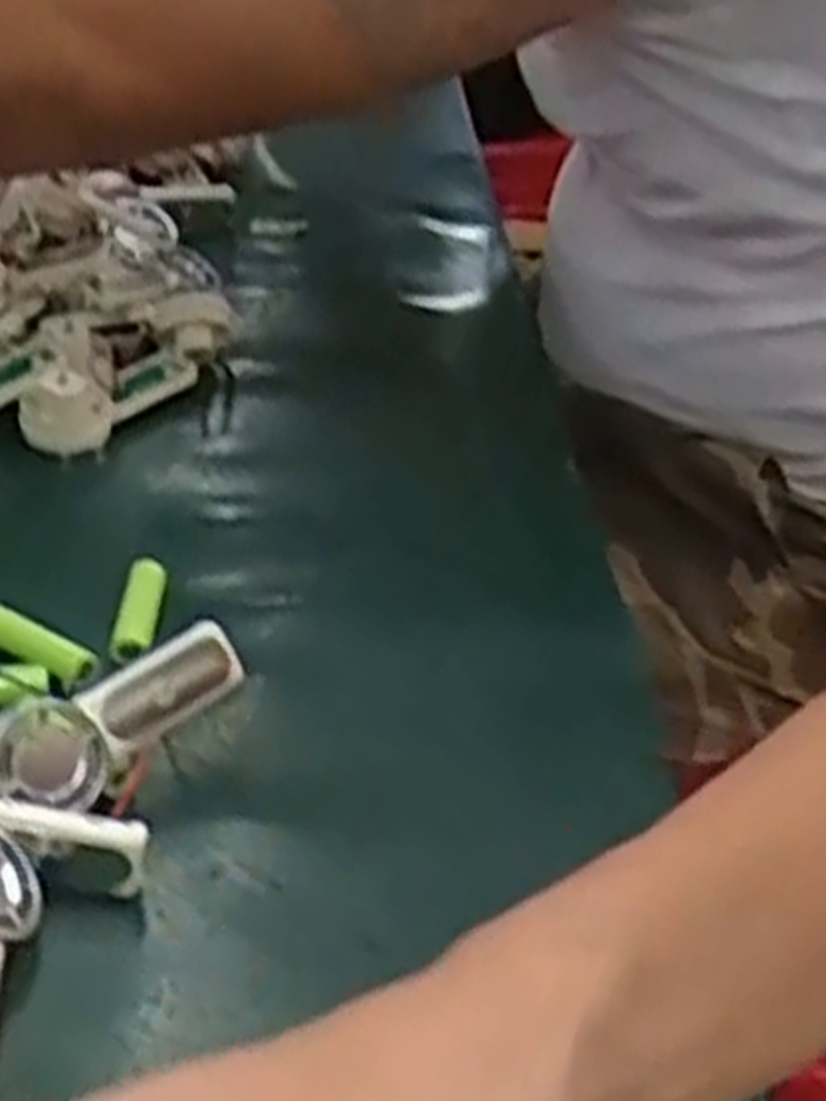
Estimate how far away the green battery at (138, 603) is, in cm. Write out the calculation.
Endpoints: (151, 557), (123, 662)
True span ≈ 4.2 cm
Apparent span = √((151 − 123)² + (662 − 557)²) = 109 px
Focal length ≈ 1500 px
Depth = focal length × true span ÷ apparent span = 1500 × 4.2 ÷ 109 = 57.8 cm
